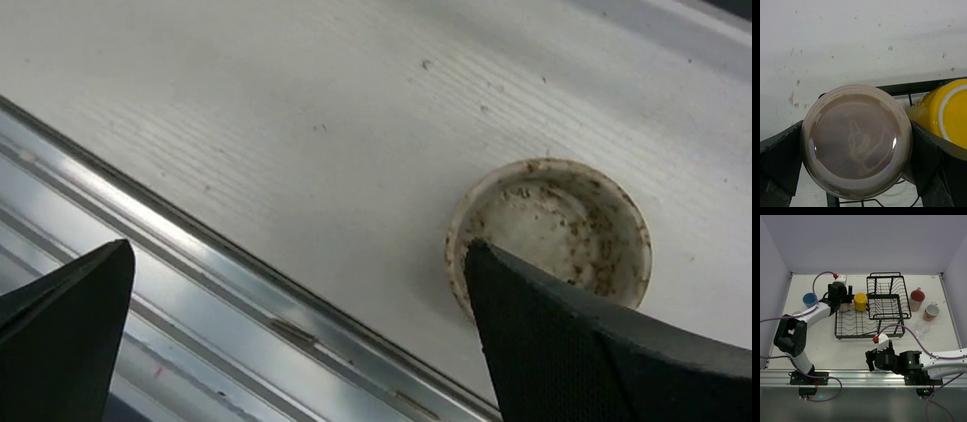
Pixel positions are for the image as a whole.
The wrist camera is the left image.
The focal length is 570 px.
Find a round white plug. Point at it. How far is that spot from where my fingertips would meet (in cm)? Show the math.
Where the fingertips would meet: pixel (296, 247), depth ≈ 14.9 cm
Round white plug: pixel (550, 235), depth ≈ 23.6 cm
Ahead = object depth − fingertip depth = 23.6 − 14.9 = 8.7 cm
Right of the fingertips ≈ 10.5 cm
Down from the fingertips ≈ 0.6 cm
Total distance = √(ahead² + right² + down²) = √(8.7² + 10.5² + 0.6²) = 13.6 cm
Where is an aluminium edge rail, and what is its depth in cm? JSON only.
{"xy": [191, 258], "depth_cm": 26.8}
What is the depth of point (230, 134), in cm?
26.7
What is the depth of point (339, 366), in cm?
25.5
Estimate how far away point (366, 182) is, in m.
0.255
